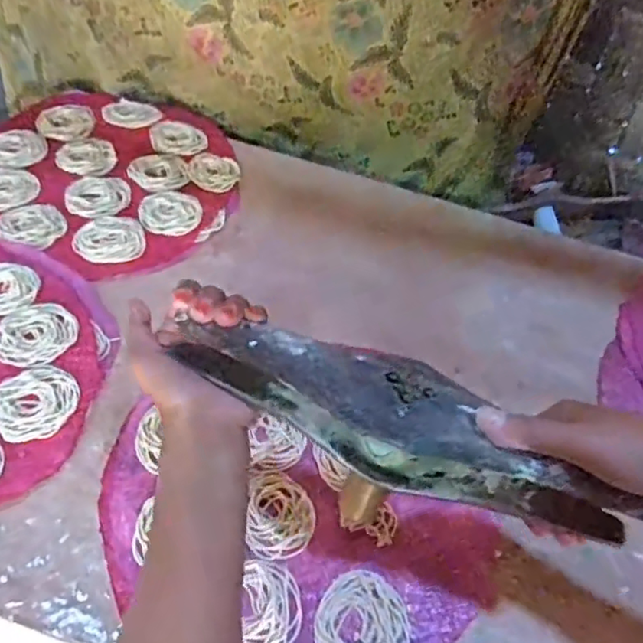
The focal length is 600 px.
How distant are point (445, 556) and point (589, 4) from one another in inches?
26.05

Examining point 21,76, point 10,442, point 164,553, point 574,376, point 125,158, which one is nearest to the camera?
point 164,553

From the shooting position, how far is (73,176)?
0.781m

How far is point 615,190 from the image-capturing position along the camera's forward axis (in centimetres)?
92.3

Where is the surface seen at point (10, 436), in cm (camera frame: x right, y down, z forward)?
(-27.8, 10.4, 53.9)

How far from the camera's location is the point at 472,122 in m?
0.828

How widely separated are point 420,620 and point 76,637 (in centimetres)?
26.7

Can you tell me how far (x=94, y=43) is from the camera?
2.978ft

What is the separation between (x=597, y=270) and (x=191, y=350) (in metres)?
0.565

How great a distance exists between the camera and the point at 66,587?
46.8cm

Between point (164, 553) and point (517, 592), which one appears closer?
point (164, 553)

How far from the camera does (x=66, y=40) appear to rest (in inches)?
36.50

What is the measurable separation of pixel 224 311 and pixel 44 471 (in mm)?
271

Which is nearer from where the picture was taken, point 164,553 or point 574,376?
point 164,553

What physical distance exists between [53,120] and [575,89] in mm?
712

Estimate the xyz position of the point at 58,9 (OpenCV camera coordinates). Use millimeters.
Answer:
(-373, -440, 902)

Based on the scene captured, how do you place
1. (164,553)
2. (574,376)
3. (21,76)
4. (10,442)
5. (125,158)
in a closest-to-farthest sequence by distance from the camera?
(164,553), (10,442), (574,376), (125,158), (21,76)

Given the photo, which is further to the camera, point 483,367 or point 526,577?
point 483,367

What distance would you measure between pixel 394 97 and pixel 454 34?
0.370 feet

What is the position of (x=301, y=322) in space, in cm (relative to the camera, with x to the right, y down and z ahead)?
(-2.4, 0.3, 72.1)

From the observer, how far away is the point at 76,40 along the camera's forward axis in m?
0.923

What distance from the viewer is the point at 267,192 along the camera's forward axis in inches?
30.77

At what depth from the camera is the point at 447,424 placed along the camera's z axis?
1.145 ft
